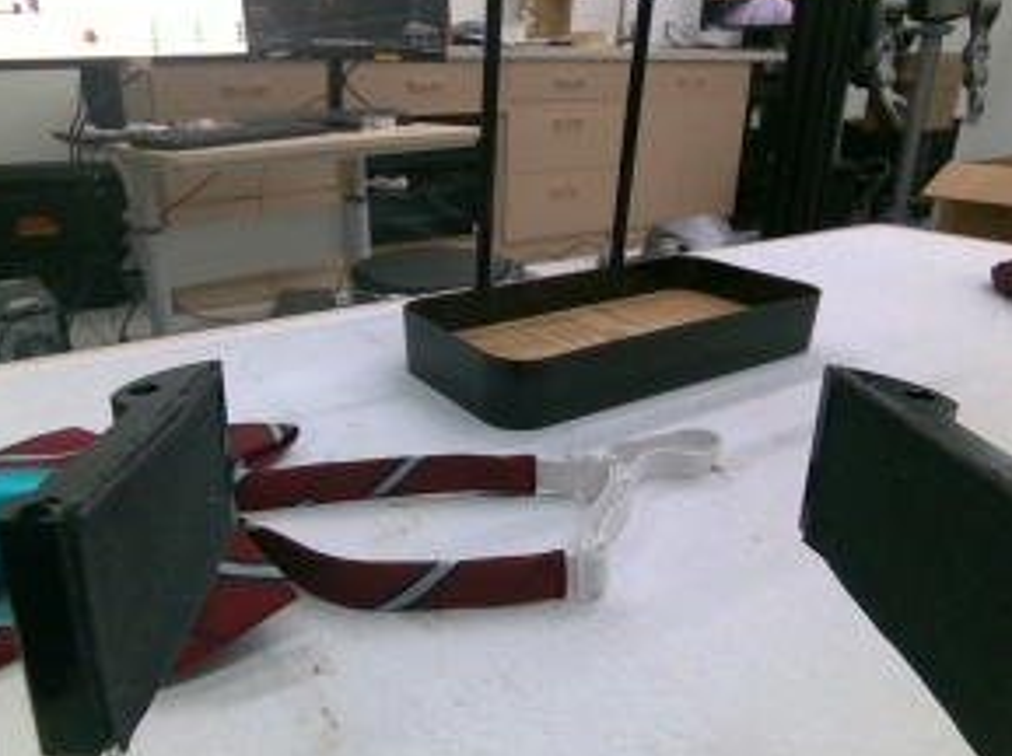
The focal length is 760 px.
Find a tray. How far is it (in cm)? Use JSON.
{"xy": [611, 358], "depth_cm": 31.4}
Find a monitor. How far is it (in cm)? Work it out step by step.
Location: (344, 5)
Edge pixels: (250, 5), (446, 5)
Size in the image = 446 - 250 = 196 px
Physical size ≈ 49.2 cm
Depth = focal length * physical size / size in the image = 760 * 49.2 / 196 = 190.8 cm
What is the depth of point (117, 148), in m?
1.437
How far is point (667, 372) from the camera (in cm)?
33.5
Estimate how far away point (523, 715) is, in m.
0.173
